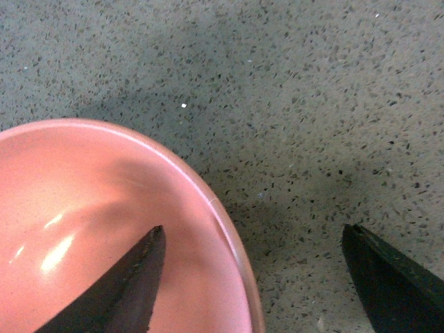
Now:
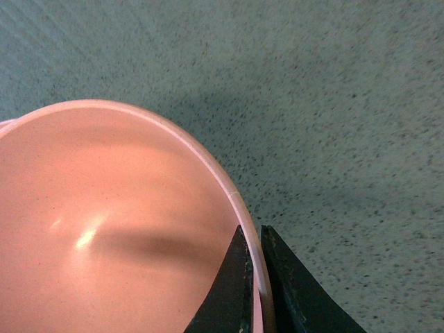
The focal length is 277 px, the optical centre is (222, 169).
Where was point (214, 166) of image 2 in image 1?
moved
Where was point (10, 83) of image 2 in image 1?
out of view
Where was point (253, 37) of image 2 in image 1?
out of view
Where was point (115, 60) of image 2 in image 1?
out of view
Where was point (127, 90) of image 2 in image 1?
out of view
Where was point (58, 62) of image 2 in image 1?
out of view
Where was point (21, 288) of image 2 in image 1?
out of view
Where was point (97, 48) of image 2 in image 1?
out of view
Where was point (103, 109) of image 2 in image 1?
moved
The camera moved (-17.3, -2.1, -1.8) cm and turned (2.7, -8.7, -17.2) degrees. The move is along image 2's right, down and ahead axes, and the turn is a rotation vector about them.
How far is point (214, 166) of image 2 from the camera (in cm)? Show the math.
Match in image 1: it moved, so can't triangulate
Depth by eye ≈ 8.3 cm
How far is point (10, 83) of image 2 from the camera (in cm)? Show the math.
Match in image 1: out of view, so can't triangulate
Depth by eye ≈ 34.3 cm
